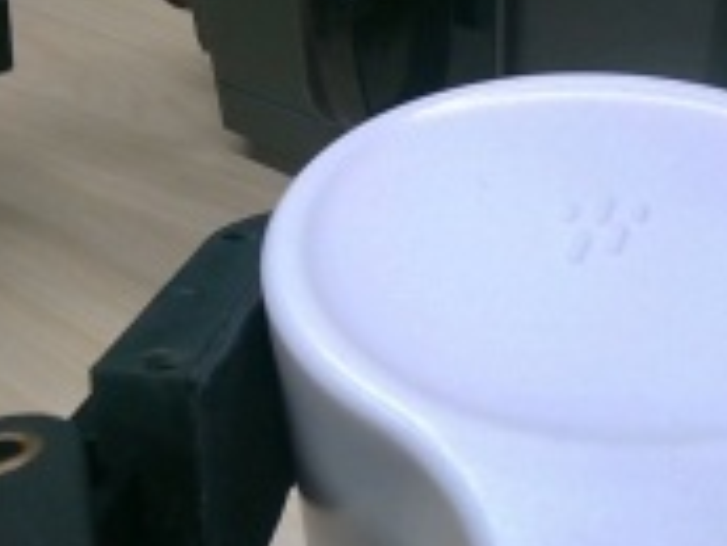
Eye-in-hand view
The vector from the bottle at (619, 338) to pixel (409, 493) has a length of 0.8 inches.
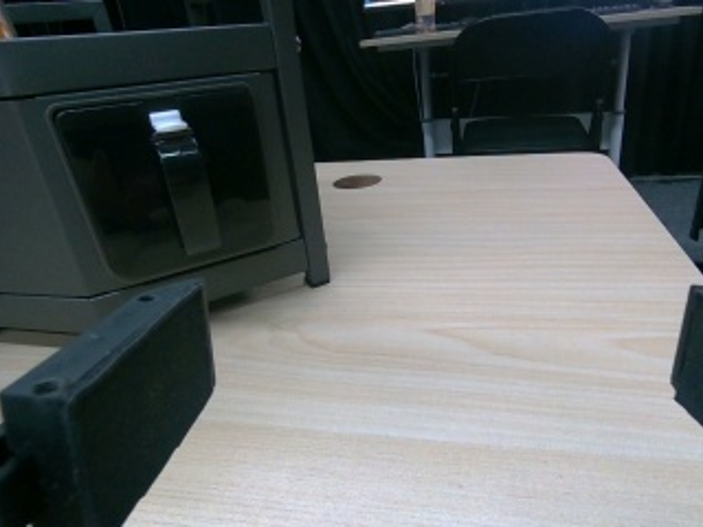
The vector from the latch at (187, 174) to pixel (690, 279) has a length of 13.0 inches.
